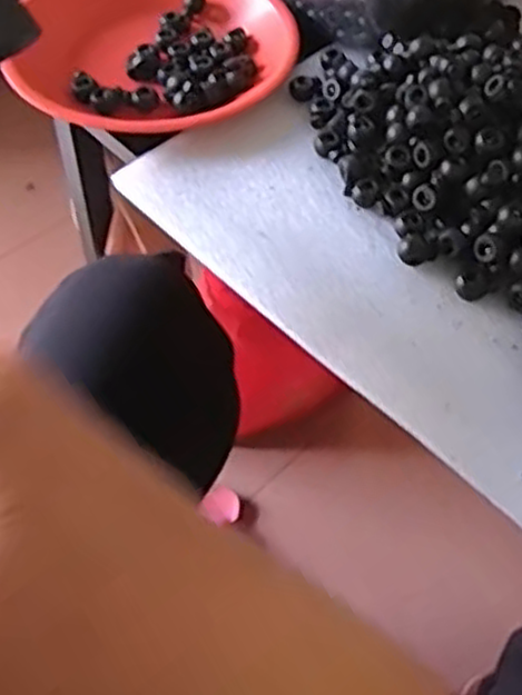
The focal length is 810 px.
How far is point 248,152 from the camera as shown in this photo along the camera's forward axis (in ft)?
1.635

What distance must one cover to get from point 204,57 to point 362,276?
0.215 metres

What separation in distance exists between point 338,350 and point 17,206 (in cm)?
115.1

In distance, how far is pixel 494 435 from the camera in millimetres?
395

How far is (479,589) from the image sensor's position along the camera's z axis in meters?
1.073

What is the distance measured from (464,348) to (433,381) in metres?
0.027

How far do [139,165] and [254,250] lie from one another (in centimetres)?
9.7

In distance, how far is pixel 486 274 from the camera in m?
0.431

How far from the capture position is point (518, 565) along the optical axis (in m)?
1.059

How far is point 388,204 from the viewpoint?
1.522 ft

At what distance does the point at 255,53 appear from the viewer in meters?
0.558

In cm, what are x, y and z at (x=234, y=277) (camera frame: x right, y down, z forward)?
(-1.4, -4.0, 45.1)

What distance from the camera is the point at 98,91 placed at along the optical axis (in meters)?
0.518

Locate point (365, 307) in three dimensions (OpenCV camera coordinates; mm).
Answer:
(56, -23, 434)

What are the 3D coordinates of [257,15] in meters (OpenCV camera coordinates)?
(-0.004, -0.241, 0.556)

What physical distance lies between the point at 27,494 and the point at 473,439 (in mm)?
275

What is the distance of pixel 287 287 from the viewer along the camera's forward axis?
439mm
